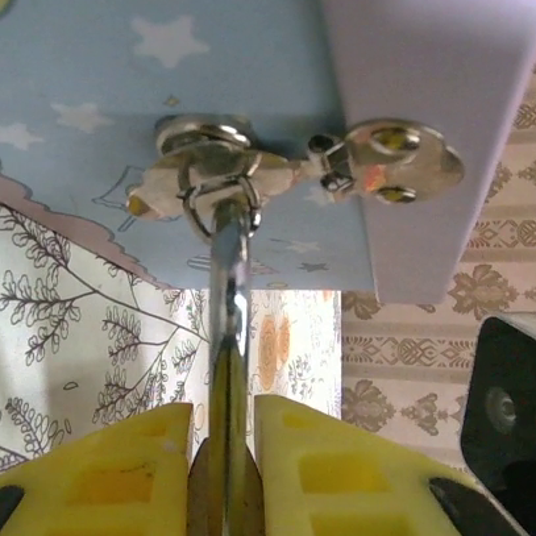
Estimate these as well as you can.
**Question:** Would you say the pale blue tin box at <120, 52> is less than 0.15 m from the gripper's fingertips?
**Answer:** yes

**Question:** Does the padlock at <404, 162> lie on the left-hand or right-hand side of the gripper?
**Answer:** right

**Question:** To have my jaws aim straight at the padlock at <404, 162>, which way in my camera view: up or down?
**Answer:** up

